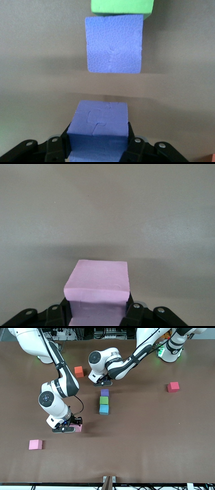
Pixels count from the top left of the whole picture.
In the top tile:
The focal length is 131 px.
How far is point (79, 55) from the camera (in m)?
0.204
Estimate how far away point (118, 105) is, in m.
0.161
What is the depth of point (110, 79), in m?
0.208
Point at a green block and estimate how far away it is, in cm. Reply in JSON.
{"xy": [122, 6], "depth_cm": 12.3}
